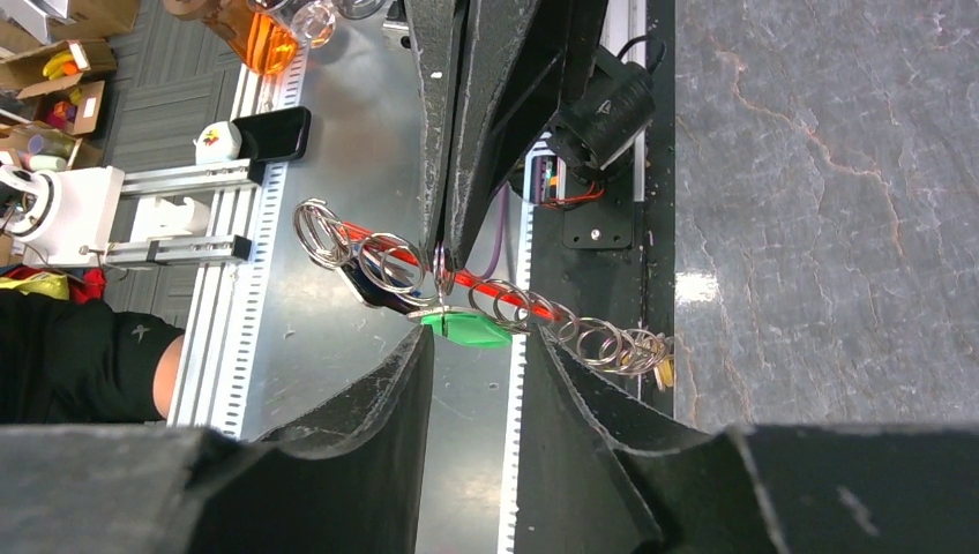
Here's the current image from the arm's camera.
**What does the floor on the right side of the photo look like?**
Grey and marble-like, with brownish veins

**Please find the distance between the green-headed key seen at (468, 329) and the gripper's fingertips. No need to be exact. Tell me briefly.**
My estimate: 2 centimetres.

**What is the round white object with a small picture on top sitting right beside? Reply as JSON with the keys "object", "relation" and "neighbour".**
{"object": "round white object", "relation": "next to", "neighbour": "black phone-like slab"}

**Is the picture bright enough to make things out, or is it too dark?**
It is bright enough to make things out clearly.

